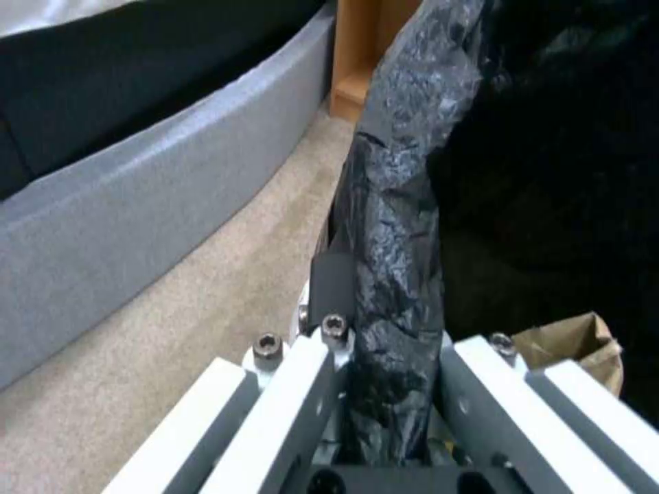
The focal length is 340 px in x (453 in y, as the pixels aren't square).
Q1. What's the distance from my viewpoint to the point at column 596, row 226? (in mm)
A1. 190 mm

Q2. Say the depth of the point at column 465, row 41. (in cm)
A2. 11.1 cm

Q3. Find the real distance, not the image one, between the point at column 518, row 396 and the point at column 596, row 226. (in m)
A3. 0.168 m

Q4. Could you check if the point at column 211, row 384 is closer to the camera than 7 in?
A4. Yes

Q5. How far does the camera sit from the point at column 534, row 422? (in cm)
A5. 6.4 cm

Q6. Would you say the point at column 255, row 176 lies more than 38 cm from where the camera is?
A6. Yes

